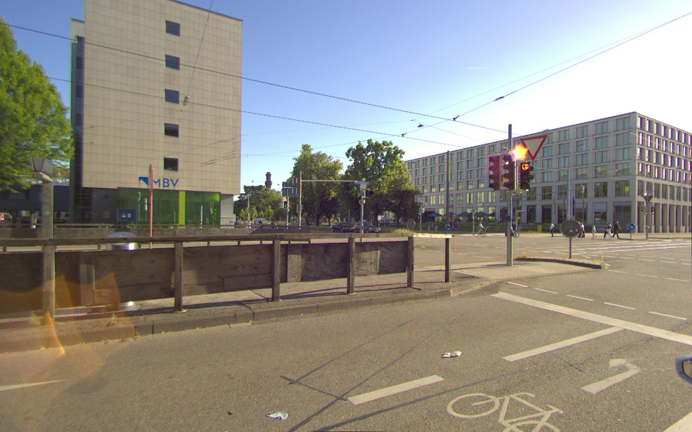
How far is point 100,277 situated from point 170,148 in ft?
116

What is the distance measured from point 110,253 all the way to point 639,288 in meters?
10.1

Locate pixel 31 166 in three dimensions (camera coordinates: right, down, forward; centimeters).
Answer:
(-1095, -173, 1226)

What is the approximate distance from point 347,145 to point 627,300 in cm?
6273

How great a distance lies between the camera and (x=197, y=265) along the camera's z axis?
5.22m

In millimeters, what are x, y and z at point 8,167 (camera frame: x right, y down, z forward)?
(-23168, -3368, 24196)

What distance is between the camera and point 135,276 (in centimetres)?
481

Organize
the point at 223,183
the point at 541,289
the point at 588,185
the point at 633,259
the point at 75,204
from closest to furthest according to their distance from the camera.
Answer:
the point at 541,289
the point at 633,259
the point at 223,183
the point at 75,204
the point at 588,185

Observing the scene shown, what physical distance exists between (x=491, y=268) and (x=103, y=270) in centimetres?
911

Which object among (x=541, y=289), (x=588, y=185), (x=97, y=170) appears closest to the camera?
(x=541, y=289)

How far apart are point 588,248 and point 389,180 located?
41.0 m

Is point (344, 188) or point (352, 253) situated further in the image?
point (344, 188)

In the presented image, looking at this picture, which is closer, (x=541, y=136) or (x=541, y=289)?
(x=541, y=289)

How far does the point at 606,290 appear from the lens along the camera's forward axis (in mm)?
7718

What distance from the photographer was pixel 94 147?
32566mm

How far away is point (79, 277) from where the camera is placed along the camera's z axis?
450 centimetres

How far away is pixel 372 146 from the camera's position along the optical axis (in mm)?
64709

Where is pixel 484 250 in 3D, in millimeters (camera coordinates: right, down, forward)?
(6484, 1458, 16882)

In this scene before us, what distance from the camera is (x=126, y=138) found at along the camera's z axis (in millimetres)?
33801

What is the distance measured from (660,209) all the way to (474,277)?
311 ft

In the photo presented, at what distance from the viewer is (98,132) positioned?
107 feet

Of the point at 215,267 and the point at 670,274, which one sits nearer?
the point at 215,267

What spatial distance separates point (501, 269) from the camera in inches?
396
